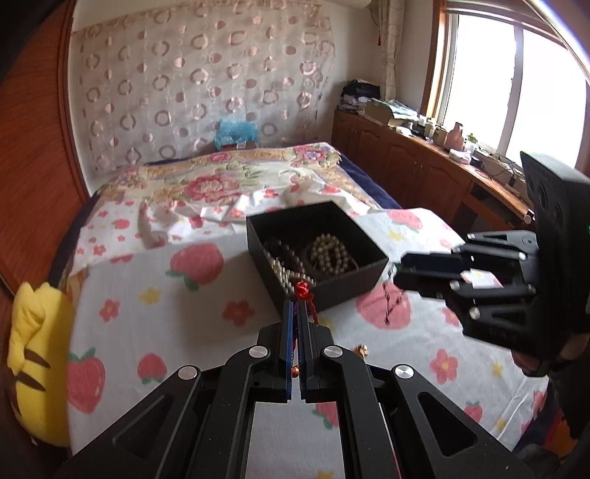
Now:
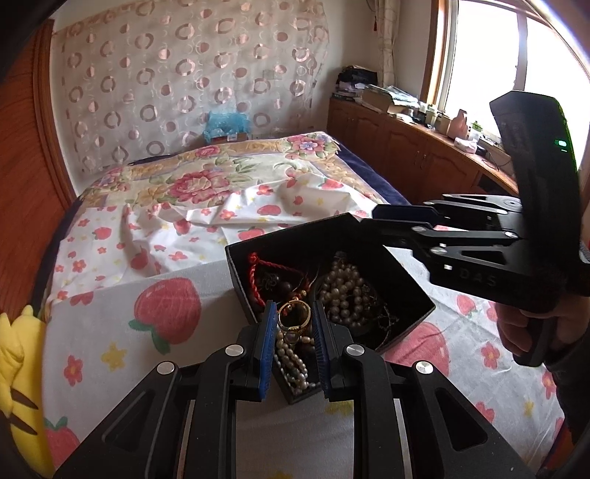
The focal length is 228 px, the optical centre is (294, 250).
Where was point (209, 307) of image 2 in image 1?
[229, 262]
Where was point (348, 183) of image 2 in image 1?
[347, 190]
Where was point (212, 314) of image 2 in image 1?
[231, 266]
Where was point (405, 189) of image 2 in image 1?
[401, 197]
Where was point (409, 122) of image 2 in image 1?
[408, 134]
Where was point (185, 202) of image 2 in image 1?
[198, 201]
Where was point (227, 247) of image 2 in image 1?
[247, 216]
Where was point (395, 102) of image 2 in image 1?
[395, 116]
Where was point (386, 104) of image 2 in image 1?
[387, 117]
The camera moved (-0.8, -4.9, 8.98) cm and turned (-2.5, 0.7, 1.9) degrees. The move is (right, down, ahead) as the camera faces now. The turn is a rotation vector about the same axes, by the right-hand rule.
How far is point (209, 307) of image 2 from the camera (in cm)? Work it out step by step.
Same point in image 1: (229, 262)
Lens distortion: too large to triangulate
Depth ≈ 19.9 cm
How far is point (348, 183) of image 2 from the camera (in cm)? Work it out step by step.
Same point in image 1: (347, 190)
Lens distortion: small
Without the rotation = (347, 190) rotated by (2.5, -0.7, -1.9) degrees = (343, 178)
Disparity in x = 343 - 348 = -5 px, too small to triangulate
Depth ≈ 94.3 cm
